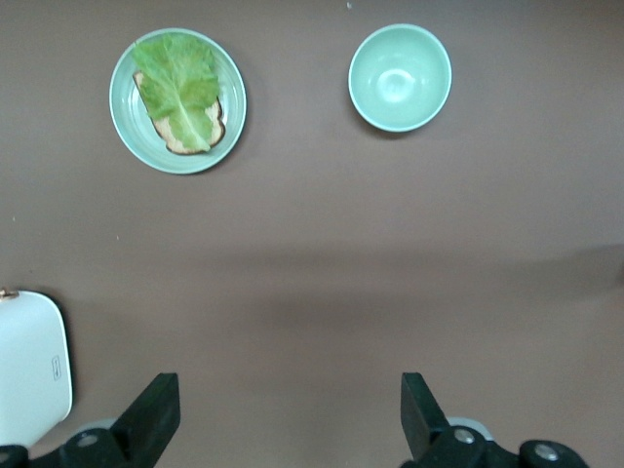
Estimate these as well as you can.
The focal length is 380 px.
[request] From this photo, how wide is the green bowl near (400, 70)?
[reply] 13.6 centimetres.
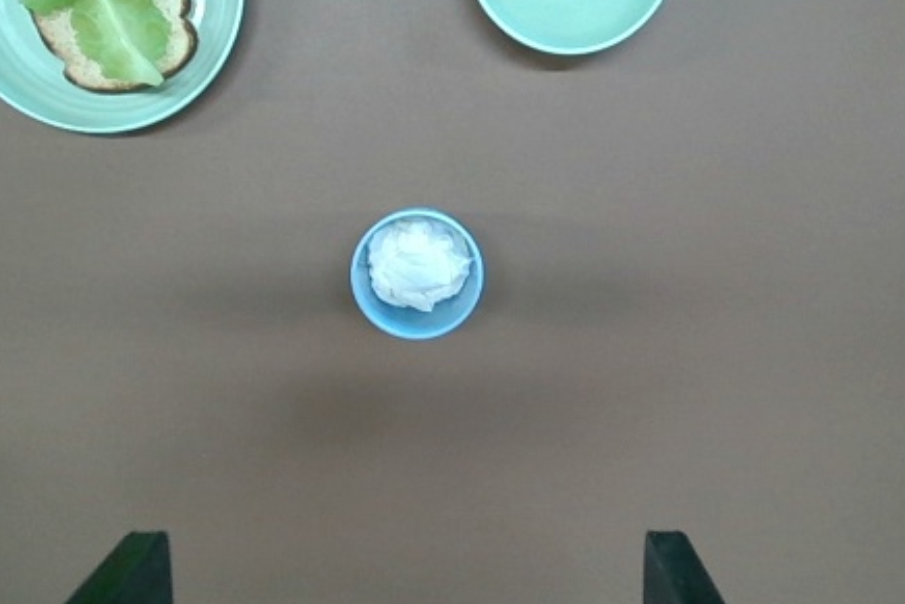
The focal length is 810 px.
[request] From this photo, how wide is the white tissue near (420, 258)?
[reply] 6.4 centimetres.
